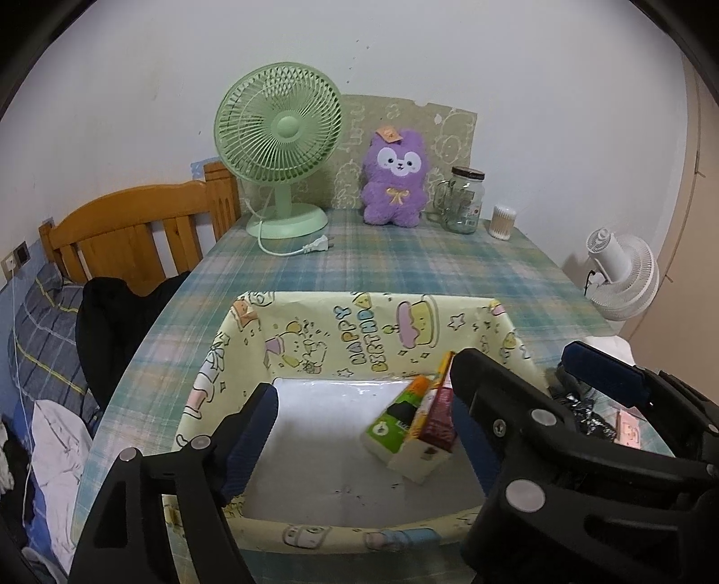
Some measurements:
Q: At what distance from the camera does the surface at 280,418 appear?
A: 21.1 centimeters.
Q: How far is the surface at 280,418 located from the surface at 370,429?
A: 7.9 centimeters.
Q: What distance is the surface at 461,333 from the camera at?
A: 20.9 centimeters.
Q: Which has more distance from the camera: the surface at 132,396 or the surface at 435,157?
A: The surface at 435,157.
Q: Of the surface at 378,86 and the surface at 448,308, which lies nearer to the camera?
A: The surface at 448,308.
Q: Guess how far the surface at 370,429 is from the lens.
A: 18.2 centimeters.
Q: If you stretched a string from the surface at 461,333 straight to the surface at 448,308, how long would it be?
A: 2.7 centimeters.
